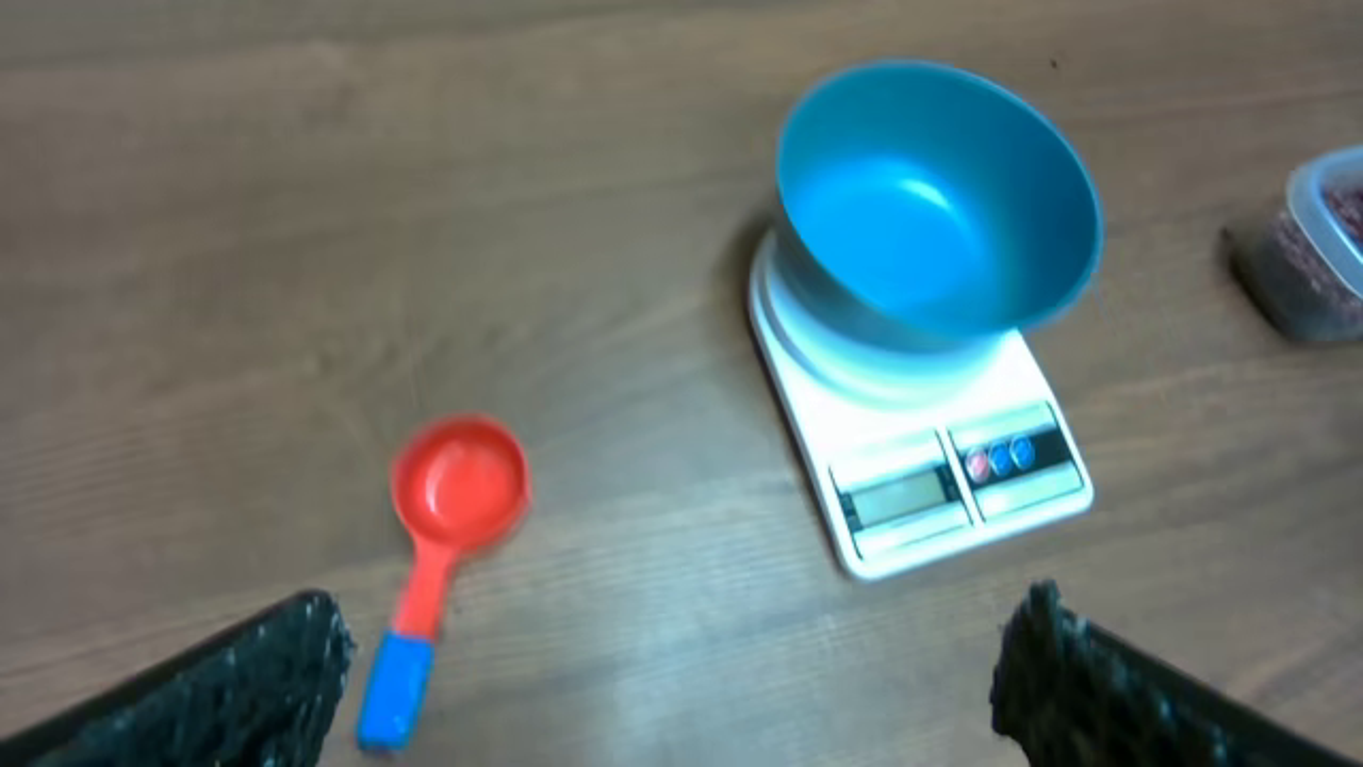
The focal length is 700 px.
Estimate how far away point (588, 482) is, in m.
0.365
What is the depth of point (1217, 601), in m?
0.376
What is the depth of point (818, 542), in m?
0.365
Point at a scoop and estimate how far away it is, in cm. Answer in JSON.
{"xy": [461, 471], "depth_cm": 34.7}
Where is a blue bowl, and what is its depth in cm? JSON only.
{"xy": [940, 194], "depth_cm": 41.2}
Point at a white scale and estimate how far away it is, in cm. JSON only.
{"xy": [944, 465], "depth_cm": 37.0}
